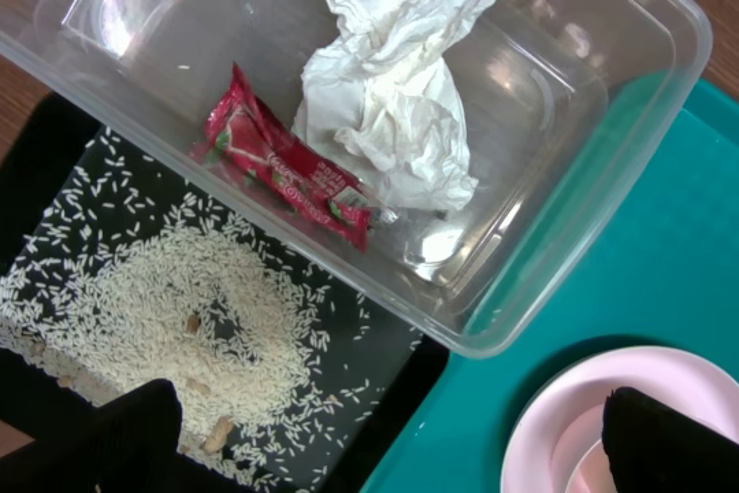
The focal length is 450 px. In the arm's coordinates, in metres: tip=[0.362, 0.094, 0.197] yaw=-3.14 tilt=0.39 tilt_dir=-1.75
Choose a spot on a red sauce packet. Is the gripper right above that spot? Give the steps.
Red sauce packet: at (248, 134)
Going straight down, the gripper lands at: (375, 306)
Error right in the image ≈ -0.072 m
Error up in the image ≈ 0.086 m
Image right, in the arm's axes = (cos(yaw), sin(yaw)) = (cos(-3.14), sin(-3.14)) = (-1.000, -0.002)
Image up, in the arm's axes = (-sin(yaw), cos(yaw)) = (0.002, -1.000)
Move = error right × image right + error up × image up = -0.072 × (-1.000, -0.002) + 0.086 × (0.002, -1.000) = (0.072, -0.086) m
Target = tip + move = (0.362, 0.094) + (0.072, -0.086) = (0.434, 0.008) m
Length of the move = √(0.072² + (-0.086)²) = 0.112 m
Lined up (within 0.02 m)? 0.112 ≥ 0.02, so no
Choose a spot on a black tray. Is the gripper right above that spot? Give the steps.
Black tray: at (7, 388)
Going straight down, the gripper lands at: (375, 306)
Error right in the image ≈ -0.236 m
Error up in the image ≈ -0.074 m
Image right, in the arm's axes = (cos(yaw), sin(yaw)) = (cos(-3.14), sin(-3.14)) = (-1.000, -0.002)
Image up, in the arm's axes = (-sin(yaw), cos(yaw)) = (0.002, -1.000)
Move = error right × image right + error up × image up = -0.236 × (-1.000, -0.002) + (-0.074) × (0.002, -1.000) = (0.236, 0.074) m
Target = tip + move = (0.362, 0.094) + (0.236, 0.074) = (0.598, 0.168) m
Length of the move = √(0.236² + 0.074²) = 0.247 m
Lined up (within 0.02 m)? 0.247 ≥ 0.02, so no
